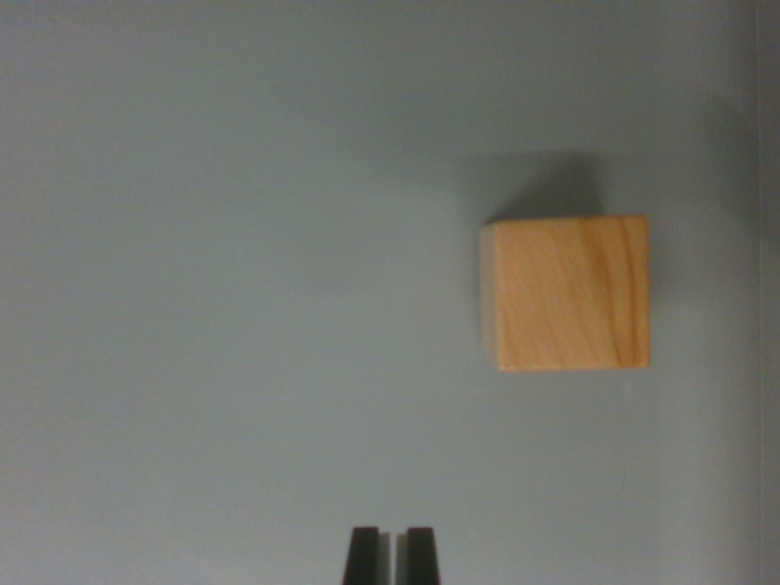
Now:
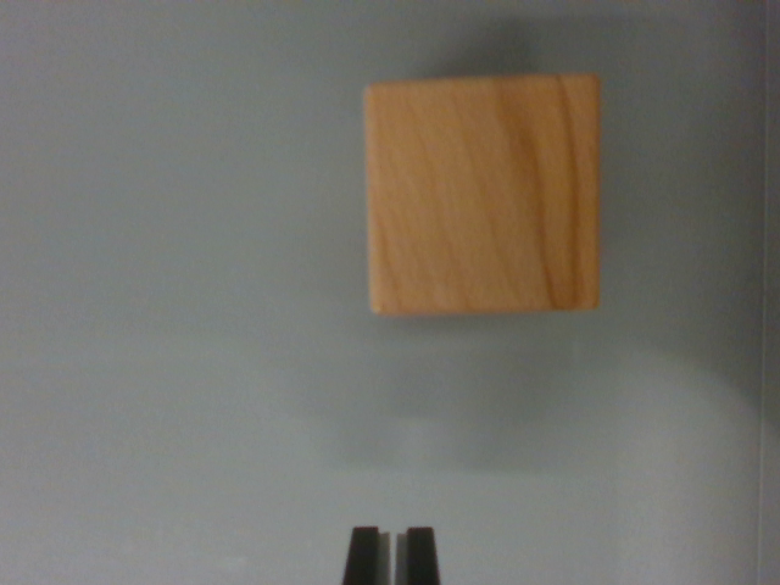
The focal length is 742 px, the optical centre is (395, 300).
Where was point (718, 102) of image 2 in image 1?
[725, 214]
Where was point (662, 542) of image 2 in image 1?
[692, 529]
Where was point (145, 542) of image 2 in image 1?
[317, 532]
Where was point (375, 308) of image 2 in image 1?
[501, 367]
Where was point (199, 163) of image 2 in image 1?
[358, 261]
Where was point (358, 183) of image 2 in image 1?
[470, 273]
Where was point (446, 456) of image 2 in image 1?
[534, 467]
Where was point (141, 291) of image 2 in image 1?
[316, 351]
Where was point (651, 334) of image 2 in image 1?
[681, 377]
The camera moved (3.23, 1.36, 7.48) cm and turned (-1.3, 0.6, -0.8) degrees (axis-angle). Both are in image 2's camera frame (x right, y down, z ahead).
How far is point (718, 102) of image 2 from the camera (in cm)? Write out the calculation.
Same point in image 1: (725, 214)
Lens distortion: small
Without the rotation = (725, 214) rotated by (1.3, -0.6, 0.8) degrees = (718, 202)
Disparity in y = 202 - 102 = 100 px
Pixels from centre = 202 - 300 = -98 px
Depth = (focal length * move down - pixels from centre * move ahead) / disparity = (742 * 1.36 - (-98) * 7.48) / 100 = (1009.12 - (-733.04)) / 100 = 1742.16 / 100 = 17.4 cm
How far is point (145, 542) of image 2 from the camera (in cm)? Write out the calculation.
Same point in image 1: (317, 532)
Lens distortion: small
Without the rotation = (317, 532) rotated by (1.3, -0.6, 0.8) degrees = (307, 513)
Disparity in x = 307 - 145 = 162 px
Pixels from centre = 307 - 395 = -88 px
Depth = (focal length * move right - pixels from centre * move ahead) / disparity = (742 * 3.23 - (-88) * 7.48) / 162 = (2396.66 - (-658.24)) / 162 = 3054.9 / 162 = 18.9 cm
